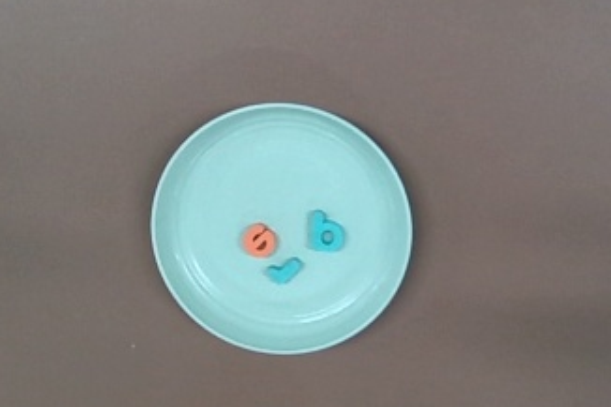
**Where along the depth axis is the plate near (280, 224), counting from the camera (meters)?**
0.572

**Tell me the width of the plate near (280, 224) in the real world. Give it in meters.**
0.199

